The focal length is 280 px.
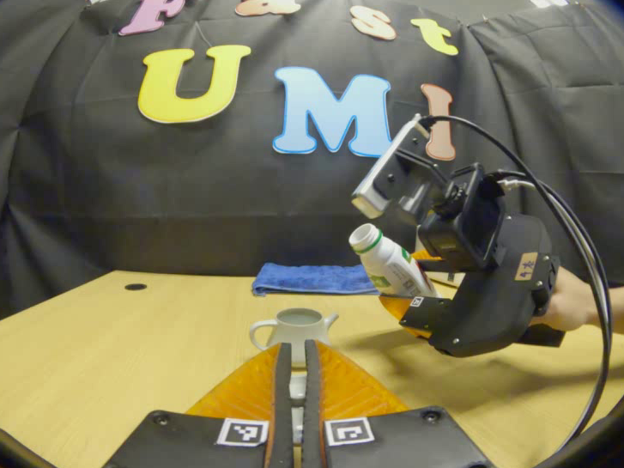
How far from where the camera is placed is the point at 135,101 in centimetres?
60.0

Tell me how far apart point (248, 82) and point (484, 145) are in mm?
873

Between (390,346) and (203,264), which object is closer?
(390,346)

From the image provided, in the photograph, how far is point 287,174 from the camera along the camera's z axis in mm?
728

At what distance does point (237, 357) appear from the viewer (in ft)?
1.087

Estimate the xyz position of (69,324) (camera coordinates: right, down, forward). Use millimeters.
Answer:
(-423, 191, 315)

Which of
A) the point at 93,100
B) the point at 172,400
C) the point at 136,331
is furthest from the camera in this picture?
the point at 93,100

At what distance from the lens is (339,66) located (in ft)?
2.391

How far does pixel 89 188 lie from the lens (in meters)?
0.600

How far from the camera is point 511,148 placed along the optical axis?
864 mm

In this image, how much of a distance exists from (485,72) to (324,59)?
2.529 ft

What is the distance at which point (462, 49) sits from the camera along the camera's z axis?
81.1 cm

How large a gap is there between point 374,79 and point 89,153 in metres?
0.940

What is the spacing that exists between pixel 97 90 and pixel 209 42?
412mm

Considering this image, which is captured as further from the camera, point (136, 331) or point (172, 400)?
point (136, 331)

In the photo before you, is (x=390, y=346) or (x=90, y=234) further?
(x=90, y=234)

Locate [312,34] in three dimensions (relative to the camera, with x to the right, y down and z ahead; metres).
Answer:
(0.019, -0.768, 0.702)

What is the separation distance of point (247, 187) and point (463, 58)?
1.113 m

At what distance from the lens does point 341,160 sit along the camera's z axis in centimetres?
75.0

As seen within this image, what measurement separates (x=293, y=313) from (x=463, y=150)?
875mm

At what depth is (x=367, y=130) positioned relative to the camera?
75.6cm

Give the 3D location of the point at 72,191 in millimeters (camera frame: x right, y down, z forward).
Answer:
(-717, -140, 582)

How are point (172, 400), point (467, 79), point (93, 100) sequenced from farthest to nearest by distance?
point (467, 79), point (93, 100), point (172, 400)
